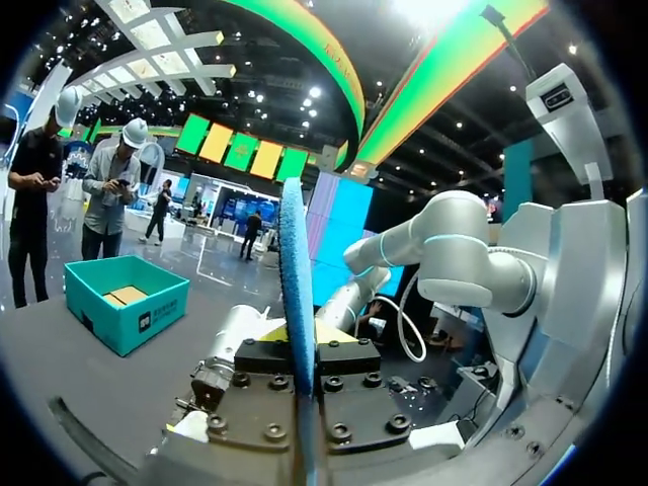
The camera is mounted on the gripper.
Operator: How far does the camera sit from point (334, 258) (centimetres)? No need to be exact.
Robot: 225cm.
Operator: Which is nearer in depth, point (491, 317) or point (189, 359)?
Robot: Point (491, 317).
Operator: What's the depth of point (338, 206) in this frame (centimetres)? No need to be exact.
Robot: 226cm.
Operator: Please report the distance between the lens and point (317, 278). [centimetres] No need to be exact.
Robot: 223cm.
Operator: what is distance of point (234, 150) to the camera
[centimetres] No need to be exact.
Robot: 606cm.
Operator: Please determine how far apart point (351, 92) and point (189, 359) are. [centimetres] No need to be exact.
Robot: 434cm.
